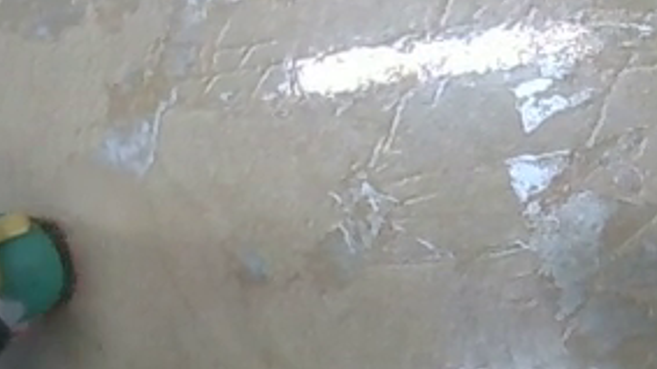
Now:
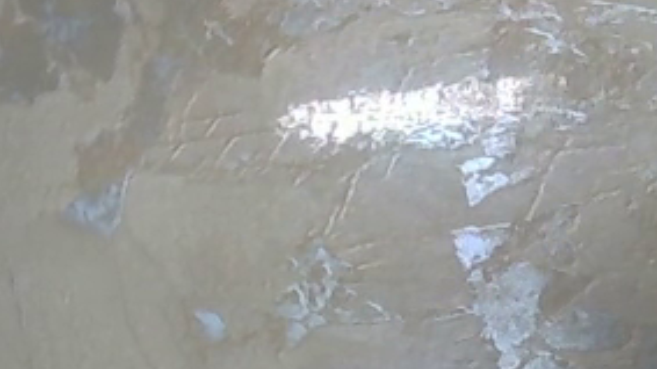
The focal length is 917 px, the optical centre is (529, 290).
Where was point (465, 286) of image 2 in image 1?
[521, 220]
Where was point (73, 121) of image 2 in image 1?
[101, 56]
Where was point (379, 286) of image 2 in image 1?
[429, 222]
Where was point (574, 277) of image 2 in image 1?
[641, 207]
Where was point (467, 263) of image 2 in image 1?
[523, 194]
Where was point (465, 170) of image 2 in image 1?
[519, 94]
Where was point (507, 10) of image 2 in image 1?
out of view
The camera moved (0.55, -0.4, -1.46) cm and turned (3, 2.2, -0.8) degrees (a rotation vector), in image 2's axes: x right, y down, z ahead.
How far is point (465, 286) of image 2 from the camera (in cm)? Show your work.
Same point in image 1: (521, 220)
Lens distortion: small
Corrected for the turn = (521, 220) rotated by (-3, -2.2, 0.8) degrees = (486, 268)
Parallax in x = 486 - 465 = 21 px
Pixels from centre = 486 - 529 = -43 px
Depth = (focal length * move right - pixels from centre * move ahead) / parallax = (917 * 0.55 - (-43) * (-1.46)) / 21 = (504.35 - 62.78) / 21 = 441.57 / 21 = 21.0 cm
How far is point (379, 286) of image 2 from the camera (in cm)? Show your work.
Same point in image 1: (429, 222)
Lens distortion: small
Corrected for the turn = (429, 222) rotated by (-3, -2.2, 0.8) degrees = (394, 268)
Parallax in y = 268 - 286 = -18 px
Pixels from centre = 268 - 290 = -22 px
Depth = (focal length * move down - pixels from centre * move ahead) / parallax = (917 * (-0.4) - (-22) * (-1.46)) / (-18) = (-366.8 - 32.12) / (-18) = -398.92 / (-18) = 22.2 cm
